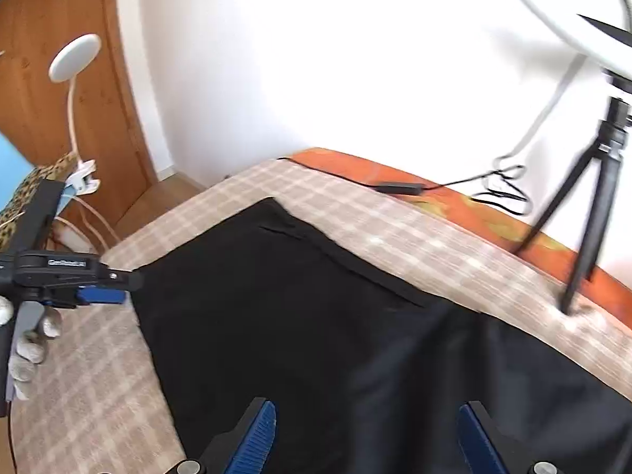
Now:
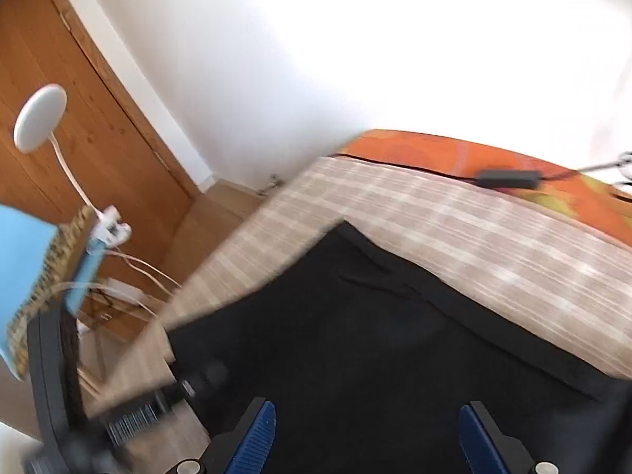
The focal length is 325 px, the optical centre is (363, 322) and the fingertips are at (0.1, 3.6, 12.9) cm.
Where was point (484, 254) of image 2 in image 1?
[363, 227]
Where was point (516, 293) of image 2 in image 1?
[378, 250]
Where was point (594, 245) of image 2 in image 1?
[449, 231]
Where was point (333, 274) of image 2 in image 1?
[255, 225]
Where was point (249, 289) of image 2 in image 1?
[192, 233]
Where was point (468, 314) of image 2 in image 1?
[340, 254]
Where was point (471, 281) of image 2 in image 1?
[348, 240]
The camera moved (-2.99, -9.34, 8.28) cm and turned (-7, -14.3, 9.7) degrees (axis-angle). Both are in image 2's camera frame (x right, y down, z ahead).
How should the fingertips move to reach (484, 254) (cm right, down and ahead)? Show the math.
In image 1: (363, 227)
Lens distortion: small
With the camera's turn undone = (363, 227) rotated by (7, 14.3, -9.7) degrees = (426, 173)
Disparity in y = 173 - 254 = -81 px
Pixels from centre = 173 - 322 = -149 px
Depth = (focal length * move down - pixels from centre * move ahead) / disparity = (325 * (-9.34) - (-149) * 8.28) / (-81) = (-3035.5 - (-1233.72)) / (-81) = -1801.78 / (-81) = 22.2 cm
Right of the camera ≈ 8.9 cm
Down from the camera ≈ -5.0 cm
Offset = (right, down, depth) - fingertips = (8.9, -5.0, 22.2) - (0.1, 3.6, 12.9) = (8.8, -8.6, 9.3) cm
If I closed now, would that point be between the fingertips? no
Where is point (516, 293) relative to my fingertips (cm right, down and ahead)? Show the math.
In image 1: (378, 250)
Lens distortion: significant, but it mostly cancels in the depth
With the camera's turn undone = (378, 250) rotated by (7, 14.3, -9.7) degrees = (447, 194)
Disparity in y = 194 - 293 = -99 px
Pixels from centre = 194 - 322 = -128 px
Depth = (focal length * move down - pixels from centre * move ahead) / disparity = (325 * (-9.34) - (-128) * 8.28) / (-99) = (-3035.5 - (-1059.84)) / (-99) = -1975.66 / (-99) = 20.0 cm
Right of the camera ≈ 10.3 cm
Down from the camera ≈ -1.9 cm
Offset = (right, down, depth) - fingertips = (10.3, -1.9, 20.0) - (0.1, 3.6, 12.9) = (10.2, -5.5, 7.1) cm
If I closed now, would that point be between the fingertips? no
